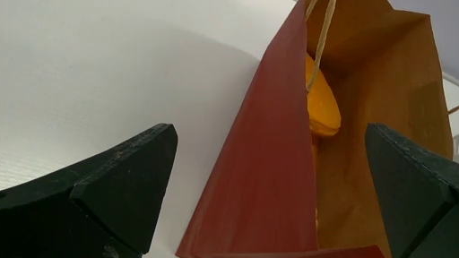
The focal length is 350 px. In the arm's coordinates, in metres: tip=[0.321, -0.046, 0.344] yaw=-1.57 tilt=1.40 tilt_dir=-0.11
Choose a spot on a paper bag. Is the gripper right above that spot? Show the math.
Paper bag: at (254, 233)
Where the gripper would land: (131, 218)
Offset right in the image ≈ 0.071 m
Offset up in the image ≈ -0.026 m
Image right, in the arm's axes = (cos(yaw), sin(yaw)) = (cos(-1.57), sin(-1.57)) = (0.001, -1.000)
Image up, in the arm's axes = (-sin(yaw), cos(yaw)) = (1.000, 0.001)
Move = offset right × image right + offset up × image up = 0.071 × (0.001, -1.000) + (-0.026) × (1.000, 0.001) = (-0.026, -0.071) m
Goal = tip + move = (0.321, -0.046) + (-0.026, -0.071) = (0.295, -0.117) m
Length of the move = √((-0.026)² + (-0.071)²) = 0.076 m
Lined up (within 0.02 m)? 0.076 ≥ 0.02, so no
